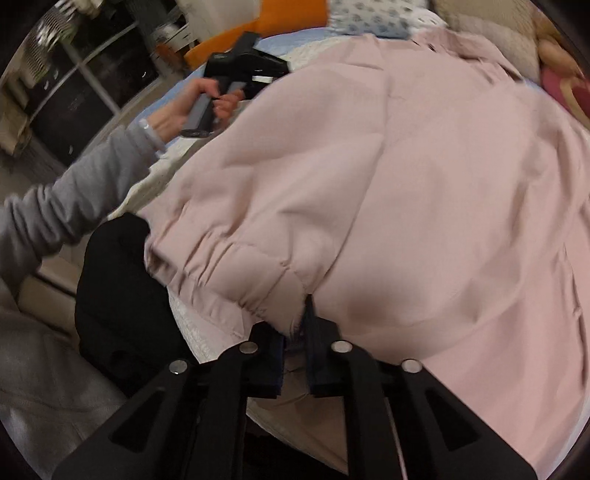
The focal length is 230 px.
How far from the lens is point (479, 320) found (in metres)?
0.111

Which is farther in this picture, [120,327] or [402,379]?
[120,327]

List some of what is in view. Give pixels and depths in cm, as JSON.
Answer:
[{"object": "pink jacket", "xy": [405, 184], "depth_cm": 16.2}]

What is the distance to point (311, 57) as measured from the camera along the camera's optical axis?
456 millimetres

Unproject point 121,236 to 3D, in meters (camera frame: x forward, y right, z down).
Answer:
(0.220, -0.217, -0.013)

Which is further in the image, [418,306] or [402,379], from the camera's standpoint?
[418,306]

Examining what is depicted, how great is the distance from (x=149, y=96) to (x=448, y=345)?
3.093 meters

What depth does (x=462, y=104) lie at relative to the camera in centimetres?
19.0

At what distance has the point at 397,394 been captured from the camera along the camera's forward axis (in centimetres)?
6.4

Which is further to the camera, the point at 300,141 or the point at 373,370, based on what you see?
the point at 300,141

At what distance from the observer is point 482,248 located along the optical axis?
124mm

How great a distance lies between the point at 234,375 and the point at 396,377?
0.192ft

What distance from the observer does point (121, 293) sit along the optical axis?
0.186 m

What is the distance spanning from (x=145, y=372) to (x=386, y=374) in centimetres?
21.2

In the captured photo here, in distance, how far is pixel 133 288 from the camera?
20.0cm

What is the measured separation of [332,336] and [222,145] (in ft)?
0.509

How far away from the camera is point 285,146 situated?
0.172 metres

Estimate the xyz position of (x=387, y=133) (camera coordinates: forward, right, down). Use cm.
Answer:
(18.7, 9.0, -11.0)
